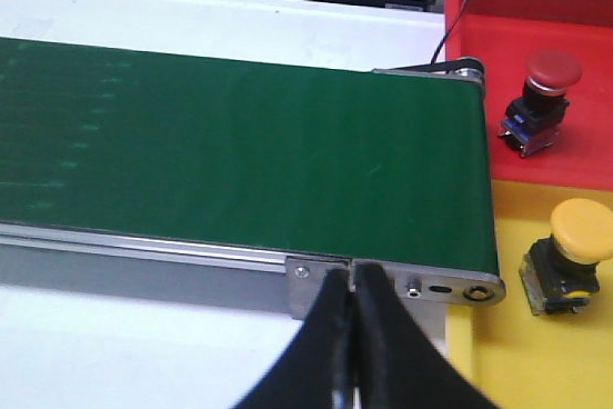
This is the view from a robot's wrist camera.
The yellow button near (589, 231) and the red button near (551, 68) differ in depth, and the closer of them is the yellow button.
